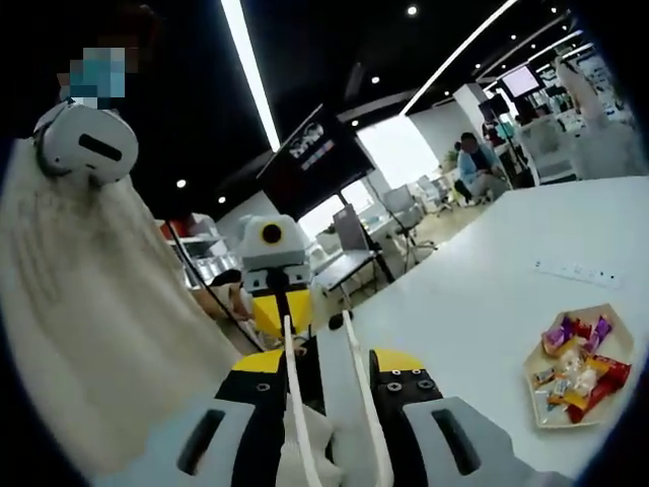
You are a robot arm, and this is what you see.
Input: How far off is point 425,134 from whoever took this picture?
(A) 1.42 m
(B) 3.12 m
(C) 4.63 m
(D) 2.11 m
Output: C
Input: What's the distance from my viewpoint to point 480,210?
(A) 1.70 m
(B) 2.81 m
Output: B
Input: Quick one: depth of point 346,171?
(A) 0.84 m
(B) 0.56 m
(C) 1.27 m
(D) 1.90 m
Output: A
